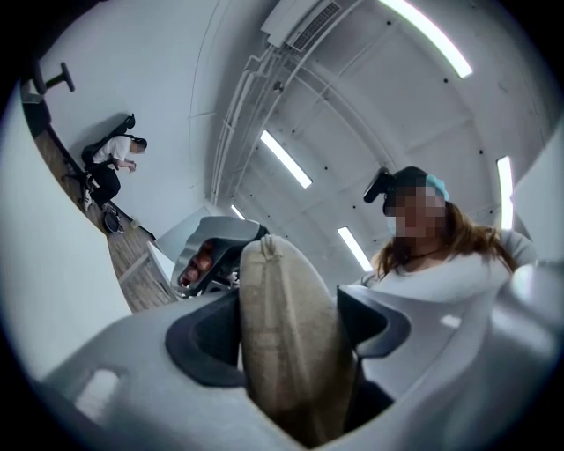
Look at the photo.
Can you tell how far point <370, 167> is from the camera? Answer in a sentence.
Answer:
The depth is 206 cm.
What's the z-distance of point <183, 192> from the camera? Tell me briefly.
Answer:
Approximately 320 cm.
I want to know how far point <356, 186> is from the camera. Tell me briefly.
Answer:
Roughly 244 cm.
Give me the depth of point <207, 210>. Tell me briefly.
Answer:
Depth: 461 cm.
What's nearer the camera in this picture, point <214, 158> or point <397, 165>? Tell me briefly.
Answer:
Point <397, 165>.
